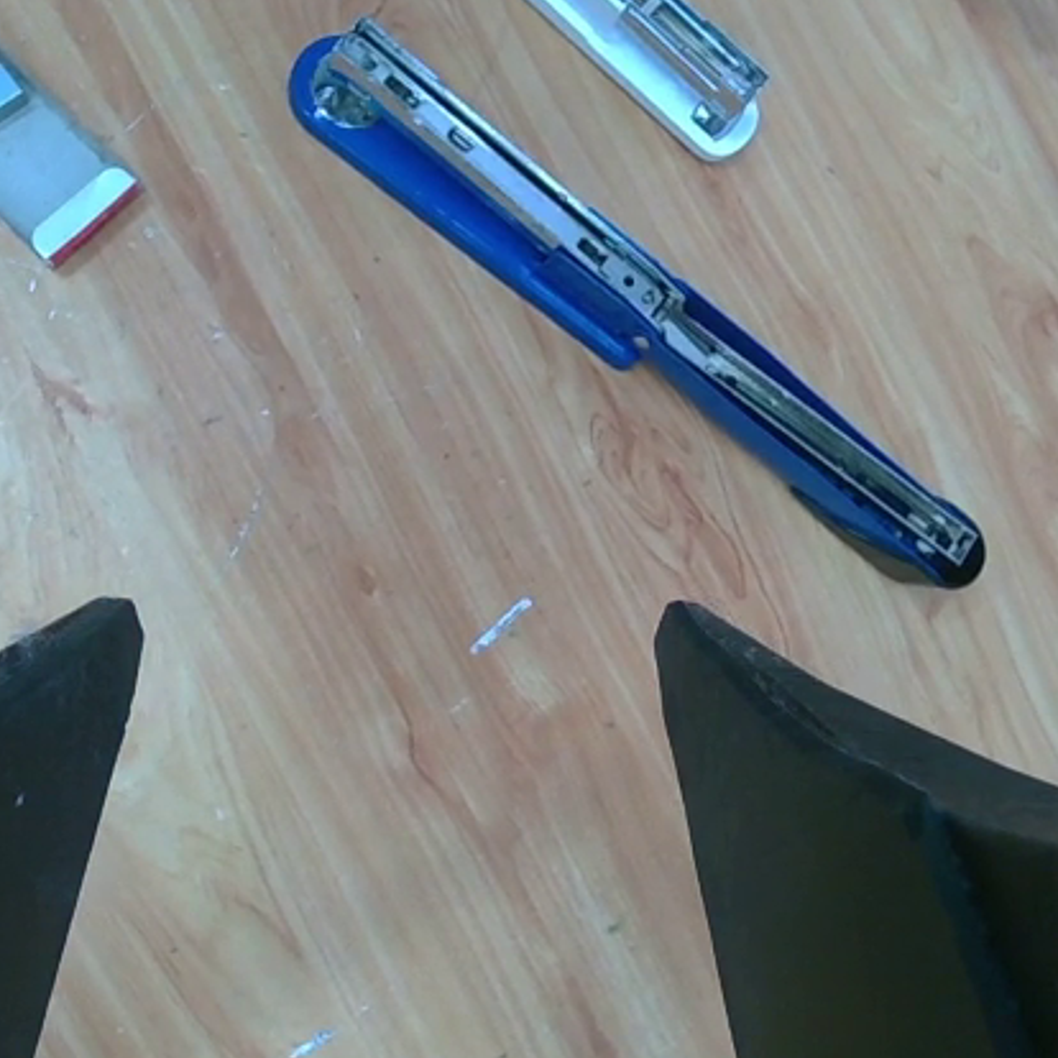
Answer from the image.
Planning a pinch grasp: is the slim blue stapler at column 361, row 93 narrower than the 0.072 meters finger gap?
yes
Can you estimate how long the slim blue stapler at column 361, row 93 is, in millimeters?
287
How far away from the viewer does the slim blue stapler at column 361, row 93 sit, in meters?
0.321
